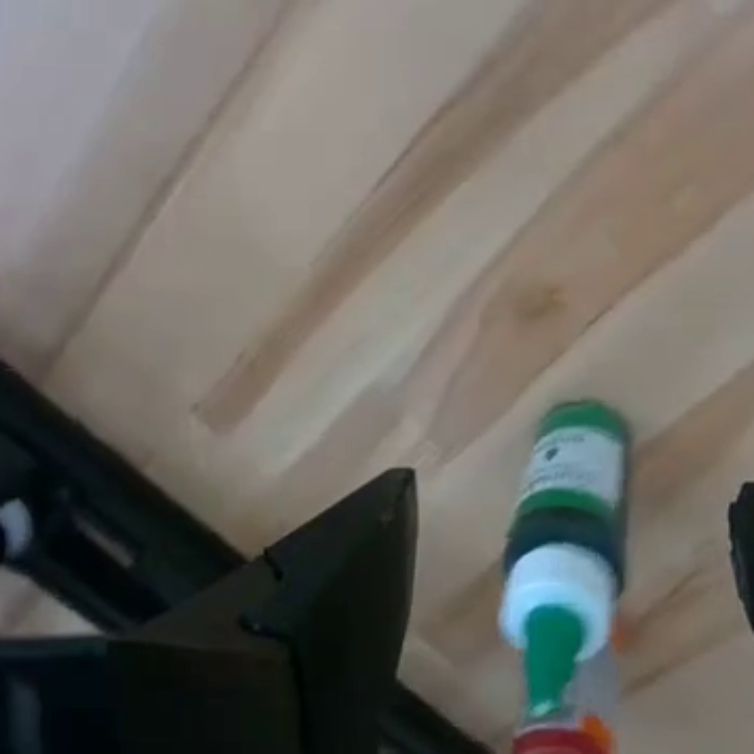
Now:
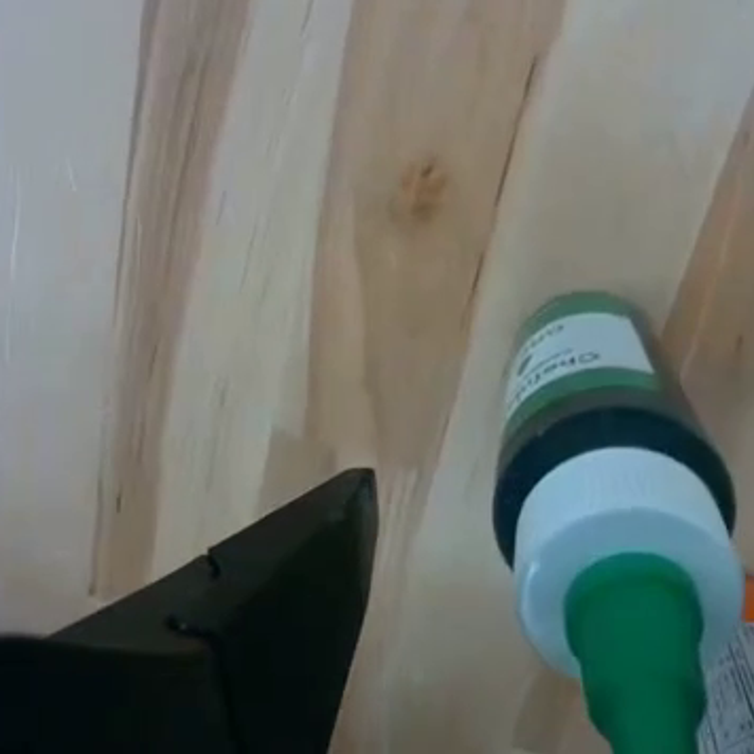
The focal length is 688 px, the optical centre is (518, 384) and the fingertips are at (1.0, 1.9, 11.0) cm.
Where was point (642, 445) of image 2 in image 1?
[588, 546]
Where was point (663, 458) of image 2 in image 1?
[595, 557]
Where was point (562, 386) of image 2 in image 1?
[567, 494]
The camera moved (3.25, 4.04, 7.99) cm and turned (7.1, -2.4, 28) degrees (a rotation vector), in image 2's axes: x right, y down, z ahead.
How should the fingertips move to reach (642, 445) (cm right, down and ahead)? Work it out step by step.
In image 1: (588, 546)
Lens distortion: small
With the camera's turn undone = (588, 546) rotated by (-7.1, 2.4, -28) degrees = (711, 575)
Disparity in y = 575 − 445 = 130 px
Pixels from centre = 575 − 384 = 191 px
Depth = (focal length × move down − pixels from centre × move ahead) / disparity = (688 × 4.04 − 191 × 7.99) / 130 = (2779.52 − 1526.09) / 130 = 1253.43 / 130 = 9.6 cm
Right of the camera = (x − centre x) × depth / focal length = (642 − 518) × 9.6 / 688 = 1.7 cm
Down from the camera = (y − centre y) × depth / focal length = (445 − 384) × 9.6 / 688 = 0.9 cm
Offset = (right, down, depth) − fingertips = (1.7, 0.9, 9.6) − (1.0, 1.9, 11.0) = (0.7, -1.0, -1.4) cm
Between the fingers? maybe
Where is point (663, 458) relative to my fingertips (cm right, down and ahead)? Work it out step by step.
In image 1: (595, 557)
Lens distortion: small
With the camera's turn undone = (595, 557) rotated by (-7.1, 2.4, -28) degrees = (723, 582)
Disparity in y = 582 − 458 = 124 px
Pixels from centre = 582 − 384 = 198 px
Depth = (focal length × move down − pixels from centre × move ahead) / disparity = (688 × 4.04 − 198 × 7.99) / 124 = (2779.52 − 1582.02) / 124 = 1197.5 / 124 = 9.7 cm
Right of the camera = (x − centre x) × depth / focal length = (663 − 518) × 9.7 / 688 = 2.0 cm
Down from the camera = (y − centre y) × depth / focal length = (458 − 384) × 9.7 / 688 = 1.0 cm
Offset = (right, down, depth) − fingertips = (2.0, 1.0, 9.7) − (1.0, 1.9, 11.0) = (1.0, -0.9, -1.3) cm
Between the fingers? maybe
